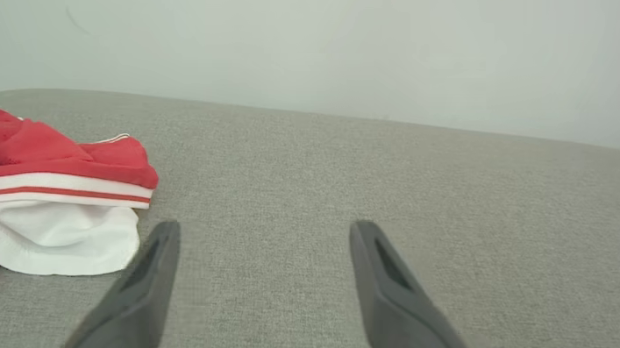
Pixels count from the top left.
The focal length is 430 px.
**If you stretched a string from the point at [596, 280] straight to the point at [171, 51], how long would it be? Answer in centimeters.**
53 cm

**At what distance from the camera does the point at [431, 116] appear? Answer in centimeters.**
Around 67 cm.

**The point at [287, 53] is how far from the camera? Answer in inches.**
It's 23 in away.

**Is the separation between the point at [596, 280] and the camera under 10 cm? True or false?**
False

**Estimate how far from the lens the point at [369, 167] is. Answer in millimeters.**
Close to 375 mm.

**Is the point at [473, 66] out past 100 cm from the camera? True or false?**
False

